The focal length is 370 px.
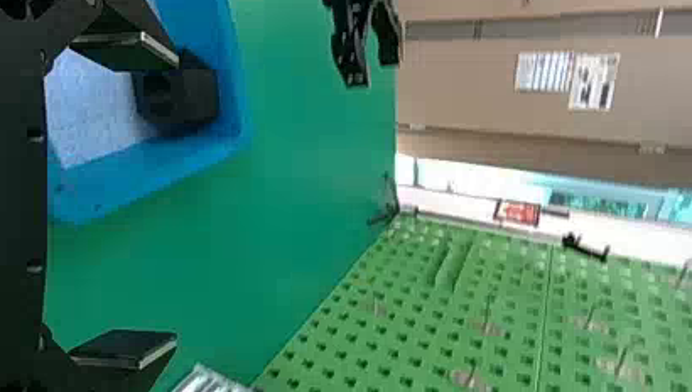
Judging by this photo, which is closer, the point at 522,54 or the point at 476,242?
the point at 476,242

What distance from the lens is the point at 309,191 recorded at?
0.791 metres

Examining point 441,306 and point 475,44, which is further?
point 475,44

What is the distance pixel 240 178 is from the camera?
23.99 inches

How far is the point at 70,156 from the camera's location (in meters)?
0.372

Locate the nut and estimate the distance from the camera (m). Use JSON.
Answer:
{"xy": [178, 93], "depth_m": 0.388}

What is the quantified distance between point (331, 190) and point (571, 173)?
6.398ft

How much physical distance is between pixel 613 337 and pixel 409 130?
81.13 inches

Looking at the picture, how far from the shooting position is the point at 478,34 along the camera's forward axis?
2269 mm

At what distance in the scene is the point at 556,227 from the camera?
134.1cm

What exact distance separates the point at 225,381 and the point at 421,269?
0.602 m

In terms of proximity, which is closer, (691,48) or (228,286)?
(228,286)

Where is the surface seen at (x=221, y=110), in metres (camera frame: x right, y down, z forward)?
(-0.155, -0.106, 0.458)

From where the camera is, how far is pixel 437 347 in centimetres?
76.2

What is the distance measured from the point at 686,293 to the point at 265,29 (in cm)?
110.0

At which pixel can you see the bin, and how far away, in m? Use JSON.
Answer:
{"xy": [233, 88], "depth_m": 0.440}

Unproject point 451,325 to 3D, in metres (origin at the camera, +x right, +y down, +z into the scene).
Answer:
(0.238, 0.292, 0.813)

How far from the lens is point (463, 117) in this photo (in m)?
2.425

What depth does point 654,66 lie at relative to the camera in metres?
1.873
